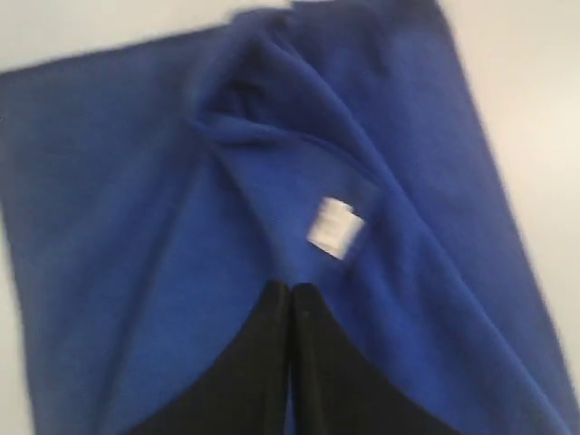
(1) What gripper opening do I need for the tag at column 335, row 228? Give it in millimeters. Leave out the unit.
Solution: 22
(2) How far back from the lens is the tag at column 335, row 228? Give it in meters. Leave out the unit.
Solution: 0.238
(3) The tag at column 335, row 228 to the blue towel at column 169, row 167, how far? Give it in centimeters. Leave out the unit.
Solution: 10.1
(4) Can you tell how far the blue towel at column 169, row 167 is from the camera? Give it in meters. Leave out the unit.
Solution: 0.257
